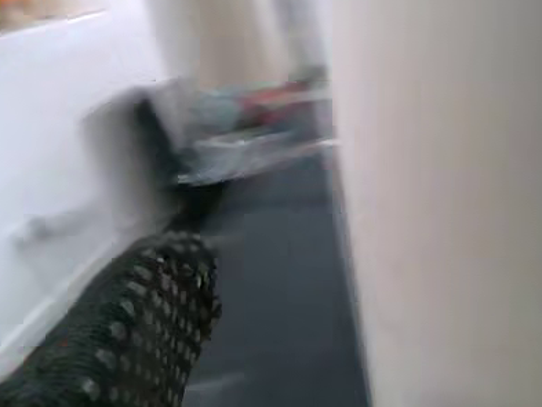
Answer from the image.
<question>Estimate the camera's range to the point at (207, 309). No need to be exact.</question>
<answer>0.09 m from the camera.</answer>
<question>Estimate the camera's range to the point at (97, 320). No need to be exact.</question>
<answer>0.07 m from the camera.</answer>
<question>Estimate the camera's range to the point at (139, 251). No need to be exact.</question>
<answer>0.09 m from the camera.</answer>
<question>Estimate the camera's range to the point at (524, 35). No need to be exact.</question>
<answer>0.04 m from the camera.</answer>
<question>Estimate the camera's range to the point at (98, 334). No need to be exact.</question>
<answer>0.07 m from the camera.</answer>
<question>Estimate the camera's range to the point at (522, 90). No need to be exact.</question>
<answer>0.04 m from the camera.</answer>
